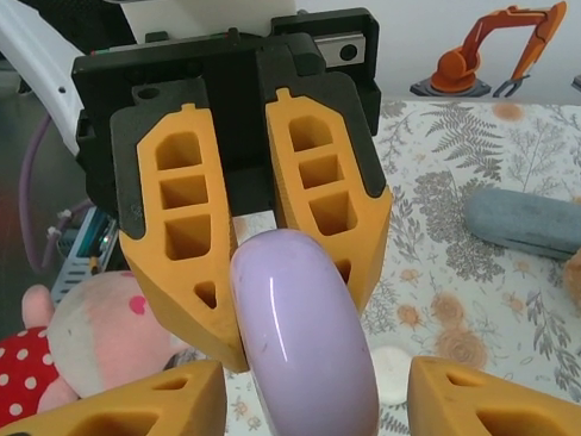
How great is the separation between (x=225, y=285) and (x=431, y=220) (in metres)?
0.443

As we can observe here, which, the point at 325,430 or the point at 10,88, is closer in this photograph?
the point at 325,430

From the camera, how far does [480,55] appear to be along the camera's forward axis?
2.211ft

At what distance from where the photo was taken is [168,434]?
6.6 cm

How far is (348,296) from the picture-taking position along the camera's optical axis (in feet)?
0.285

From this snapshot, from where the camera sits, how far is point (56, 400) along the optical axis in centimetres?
36.0

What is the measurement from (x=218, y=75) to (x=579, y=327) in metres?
0.434

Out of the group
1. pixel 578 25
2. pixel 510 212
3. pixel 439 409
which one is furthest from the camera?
pixel 578 25

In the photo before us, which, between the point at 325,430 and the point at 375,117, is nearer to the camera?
the point at 325,430

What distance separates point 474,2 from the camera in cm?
61.4

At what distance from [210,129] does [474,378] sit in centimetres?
8.4

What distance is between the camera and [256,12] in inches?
5.84

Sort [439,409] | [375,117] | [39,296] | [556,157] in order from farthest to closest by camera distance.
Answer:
[556,157] → [39,296] → [375,117] → [439,409]

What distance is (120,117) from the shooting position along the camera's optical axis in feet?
0.408

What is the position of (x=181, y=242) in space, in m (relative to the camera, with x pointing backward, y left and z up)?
(-0.116, 0.026, -0.006)

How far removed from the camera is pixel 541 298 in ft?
1.470

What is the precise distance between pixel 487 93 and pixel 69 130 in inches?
23.97

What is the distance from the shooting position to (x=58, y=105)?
15.07 inches

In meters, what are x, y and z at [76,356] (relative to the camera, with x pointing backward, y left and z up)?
(-0.358, 0.159, -0.104)

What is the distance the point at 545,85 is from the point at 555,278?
385mm

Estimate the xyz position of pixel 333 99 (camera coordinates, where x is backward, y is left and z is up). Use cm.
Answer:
(-12.7, -1.2, 3.2)

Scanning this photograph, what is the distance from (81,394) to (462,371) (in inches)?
13.86
